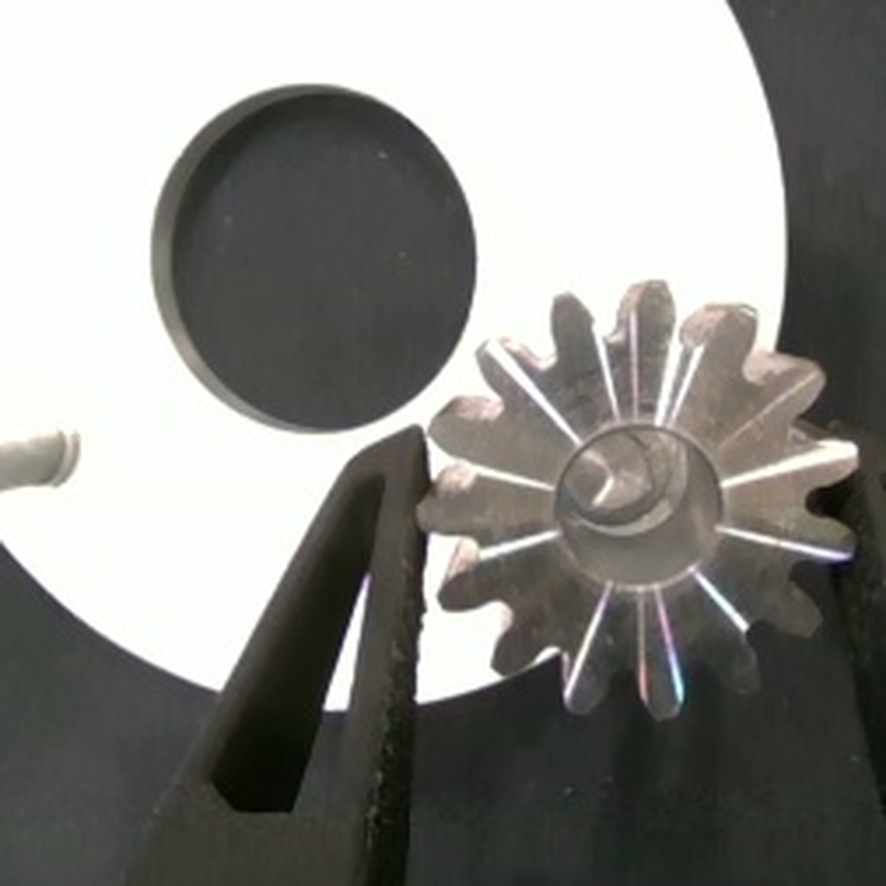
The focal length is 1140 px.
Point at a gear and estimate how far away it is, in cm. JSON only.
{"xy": [621, 495], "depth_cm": 10.8}
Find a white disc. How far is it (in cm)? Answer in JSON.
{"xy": [513, 8], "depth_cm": 15.8}
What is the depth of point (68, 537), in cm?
18.1
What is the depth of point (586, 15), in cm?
15.7
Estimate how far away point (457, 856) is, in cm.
18.9
